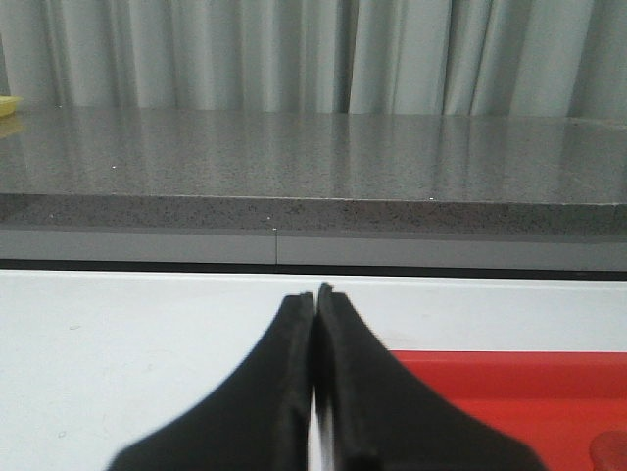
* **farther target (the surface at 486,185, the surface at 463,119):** the surface at 463,119
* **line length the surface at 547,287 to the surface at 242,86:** 85 centimeters
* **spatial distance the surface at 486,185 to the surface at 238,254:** 32 centimeters
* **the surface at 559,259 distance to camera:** 58 centimeters
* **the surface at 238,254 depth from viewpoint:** 58 centimeters
